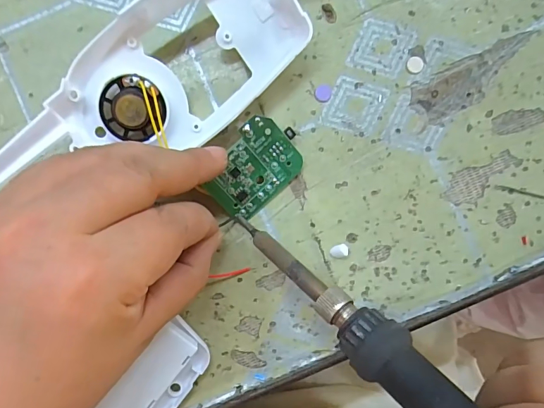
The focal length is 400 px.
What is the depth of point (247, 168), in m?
0.177
